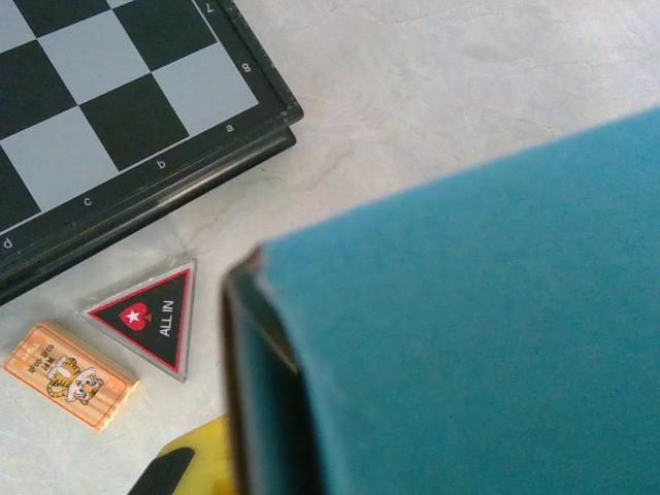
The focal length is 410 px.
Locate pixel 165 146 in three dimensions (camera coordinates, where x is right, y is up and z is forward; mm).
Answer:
(-81, 52, 206)

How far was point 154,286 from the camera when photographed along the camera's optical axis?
0.747ft

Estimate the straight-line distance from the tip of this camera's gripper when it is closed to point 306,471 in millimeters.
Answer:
36

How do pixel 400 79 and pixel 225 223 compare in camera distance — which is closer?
pixel 225 223

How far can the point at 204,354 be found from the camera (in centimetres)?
23.4

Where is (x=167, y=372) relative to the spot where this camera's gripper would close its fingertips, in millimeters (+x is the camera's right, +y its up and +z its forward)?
(-88, -34, 131)

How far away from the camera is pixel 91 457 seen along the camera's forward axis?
21.7 centimetres

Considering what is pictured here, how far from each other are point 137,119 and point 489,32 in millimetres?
257

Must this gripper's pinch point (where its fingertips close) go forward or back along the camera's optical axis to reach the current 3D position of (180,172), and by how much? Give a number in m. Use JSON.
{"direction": "forward", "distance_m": 0.112}

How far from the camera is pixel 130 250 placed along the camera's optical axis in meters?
0.23

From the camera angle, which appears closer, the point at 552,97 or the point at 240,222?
the point at 240,222

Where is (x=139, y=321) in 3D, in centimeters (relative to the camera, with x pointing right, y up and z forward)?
(-10.2, -4.0, 22.4)

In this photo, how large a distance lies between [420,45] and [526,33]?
0.09 m

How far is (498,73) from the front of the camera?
0.30 m

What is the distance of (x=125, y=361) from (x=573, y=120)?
0.35m

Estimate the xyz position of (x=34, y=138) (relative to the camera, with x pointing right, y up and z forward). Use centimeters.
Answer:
(-14.1, 5.4, 19.5)

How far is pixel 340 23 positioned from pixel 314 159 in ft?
0.33

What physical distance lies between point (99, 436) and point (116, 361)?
4.1 centimetres

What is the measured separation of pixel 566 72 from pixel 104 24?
317 mm

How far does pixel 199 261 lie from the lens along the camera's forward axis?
0.24 meters

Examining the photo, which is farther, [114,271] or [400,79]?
[400,79]

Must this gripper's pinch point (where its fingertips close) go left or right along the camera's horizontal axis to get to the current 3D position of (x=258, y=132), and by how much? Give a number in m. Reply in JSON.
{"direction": "left", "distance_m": 0.036}

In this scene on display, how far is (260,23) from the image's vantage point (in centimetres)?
26.8

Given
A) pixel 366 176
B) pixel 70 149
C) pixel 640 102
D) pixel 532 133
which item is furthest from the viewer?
pixel 640 102

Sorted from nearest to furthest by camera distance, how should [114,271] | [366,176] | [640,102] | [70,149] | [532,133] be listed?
[70,149] < [114,271] < [366,176] < [532,133] < [640,102]

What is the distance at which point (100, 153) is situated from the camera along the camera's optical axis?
200 mm

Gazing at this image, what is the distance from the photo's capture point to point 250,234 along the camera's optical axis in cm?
24.8
